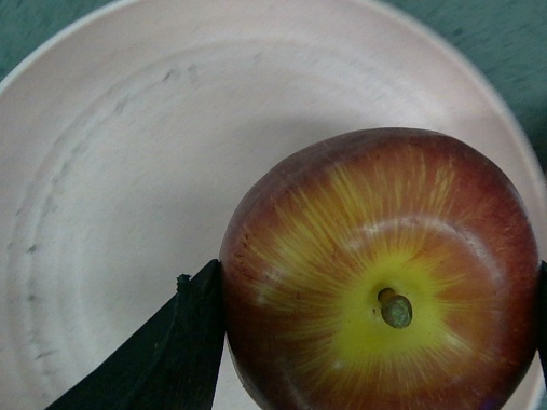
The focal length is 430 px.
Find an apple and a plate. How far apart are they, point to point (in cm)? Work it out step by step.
Apple: pixel (379, 256), depth ~ 8.4 cm
Plate: pixel (134, 130), depth ~ 17.1 cm
Difference in the image plane ~ 9.6 cm
Depth difference = 17.1 - 8.4 = 8.7 cm
Straight-line distance = sqrt(difference in the image plane**2 + depth difference**2) = sqrt(9.6**2 + 8.7**2) = 13.0 cm
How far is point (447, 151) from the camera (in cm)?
8.9
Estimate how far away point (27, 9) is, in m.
0.180
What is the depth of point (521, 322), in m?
0.087
